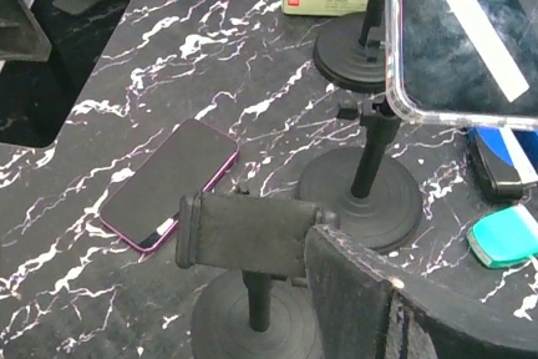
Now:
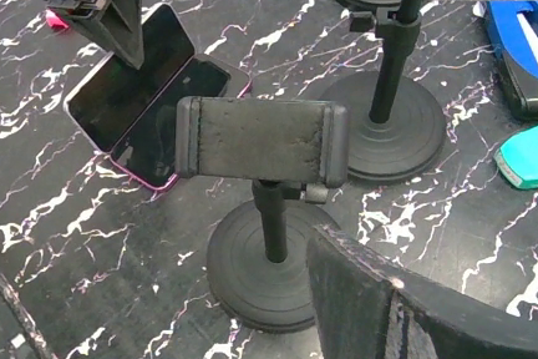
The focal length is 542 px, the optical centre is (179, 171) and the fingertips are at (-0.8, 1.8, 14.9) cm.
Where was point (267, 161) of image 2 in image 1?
[260, 256]
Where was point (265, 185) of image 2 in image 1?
[257, 273]
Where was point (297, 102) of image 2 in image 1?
[290, 203]
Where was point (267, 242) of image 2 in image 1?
[251, 313]
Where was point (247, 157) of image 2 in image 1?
[242, 251]
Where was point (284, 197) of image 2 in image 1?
[272, 278]
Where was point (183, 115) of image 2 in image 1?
[185, 210]
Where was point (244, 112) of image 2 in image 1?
[242, 209]
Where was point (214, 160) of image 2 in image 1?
[212, 251]
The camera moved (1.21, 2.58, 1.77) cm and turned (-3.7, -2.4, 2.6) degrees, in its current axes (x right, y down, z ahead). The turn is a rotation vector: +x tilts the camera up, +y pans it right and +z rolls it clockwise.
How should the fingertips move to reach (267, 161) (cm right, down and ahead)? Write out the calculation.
Match in image 1: (260, 256)
Lens distortion: small
Without the rotation = (260, 256) rotated by (3.7, 2.4, -2.6) degrees = (286, 217)
Disparity in y = 217 − 161 = 56 px
Pixels from centre = 217 − 171 = 46 px
Depth = (focal length × move down − pixels from centre × move ahead) / disparity = (542 × 2.58 − 46 × 1.77) / 56 = (1398.36 − 81.42) / 56 = 1316.94 / 56 = 23.5 cm
Right of the camera = (x − centre x) × depth / focal length = (267 − 179) × 23.5 / 542 = 3.8 cm
Down from the camera = (y − centre y) × depth / focal length = (161 − 171) × 23.5 / 542 = -0.4 cm
From the fingertips = (right, down, depth) − fingertips = (3.8, -0.4, 23.5) − (-0.8, 1.8, 14.9) = (4.6, -2.2, 8.6) cm
If I closed now, would that point be between the fingertips? no
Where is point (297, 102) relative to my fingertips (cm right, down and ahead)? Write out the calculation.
Match in image 1: (290, 203)
Lens distortion: small
Without the rotation = (290, 203) rotated by (3.7, 2.4, -2.6) degrees = (314, 162)
Disparity in y = 162 − 102 = 60 px
Pixels from centre = 162 − 171 = -9 px
Depth = (focal length × move down − pixels from centre × move ahead) / disparity = (542 × 2.58 − (-9) × 1.77) / 60 = (1398.36 − (-15.93)) / 60 = 1414.29 / 60 = 23.6 cm
Right of the camera = (x − centre x) × depth / focal length = (297 − 179) × 23.6 / 542 = 5.1 cm
Down from the camera = (y − centre y) × depth / focal length = (102 − 171) × 23.6 / 542 = -3.0 cm
From the fingertips = (right, down, depth) − fingertips = (5.1, -3.0, 23.6) − (-0.8, 1.8, 14.9) = (5.9, -4.8, 8.7) cm
If I closed now, would that point be between the fingertips? no
